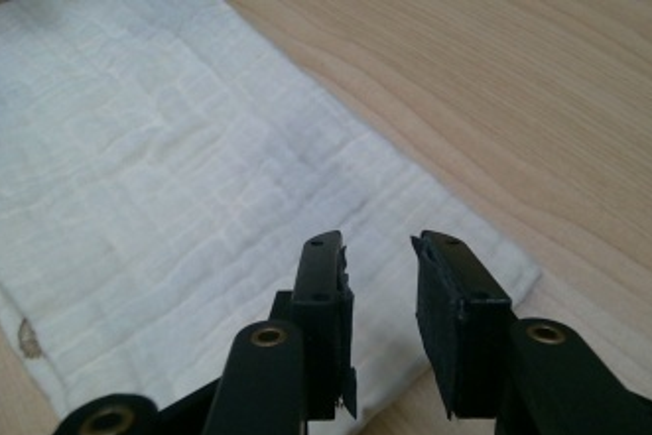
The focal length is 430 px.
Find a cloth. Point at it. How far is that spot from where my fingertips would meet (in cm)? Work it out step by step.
Where the fingertips would meet: at (377, 260), depth ≈ 11.2 cm
Cloth: at (146, 158), depth ≈ 17.8 cm
Ahead = object depth - fingertip depth = 17.8 - 11.2 = 6.6 cm
Right of the fingertips ≈ -9.1 cm
Down from the fingertips ≈ -3.9 cm
Total distance = sqrt(ahead^2 + right^2 + down^2) = sqrt(6.6^2 + (-9.1)^2 + (-3.9)^2) = 11.9 cm
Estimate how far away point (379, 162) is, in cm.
17.0
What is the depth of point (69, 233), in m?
0.162
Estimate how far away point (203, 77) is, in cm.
20.0
